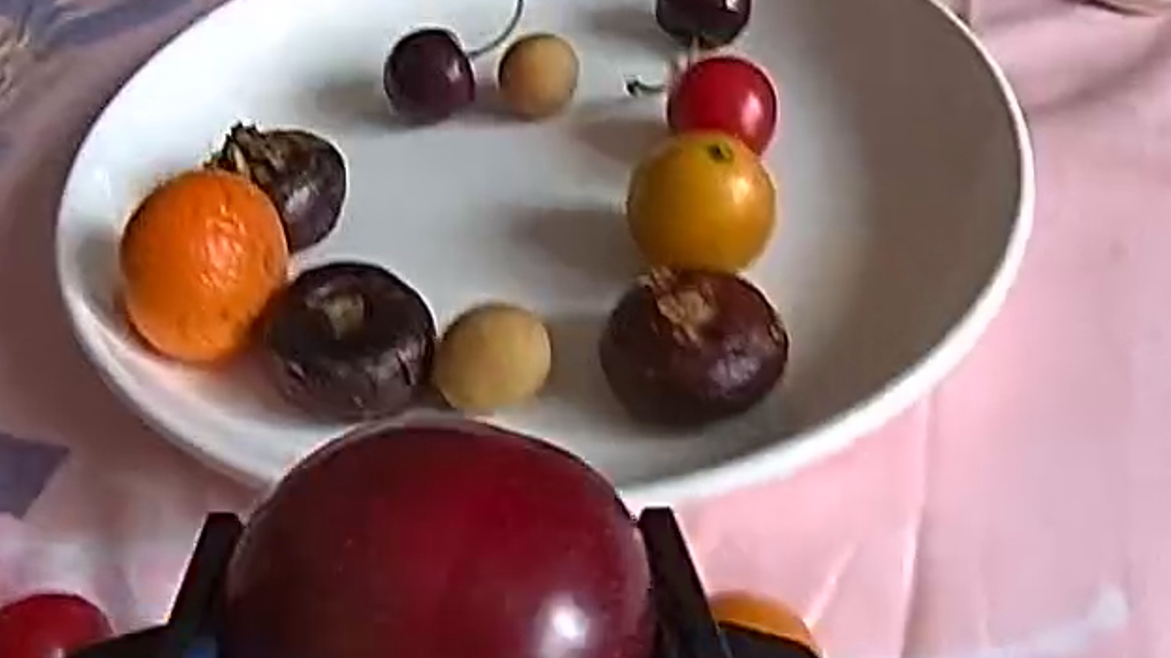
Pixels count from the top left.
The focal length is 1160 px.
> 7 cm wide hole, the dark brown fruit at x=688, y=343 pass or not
yes
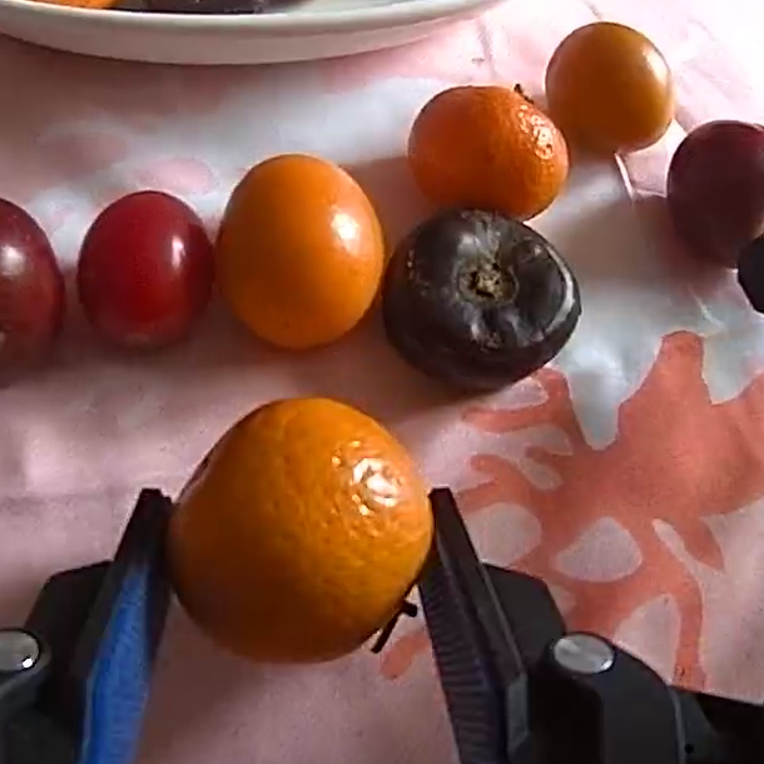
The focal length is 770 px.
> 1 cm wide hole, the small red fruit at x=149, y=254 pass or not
no
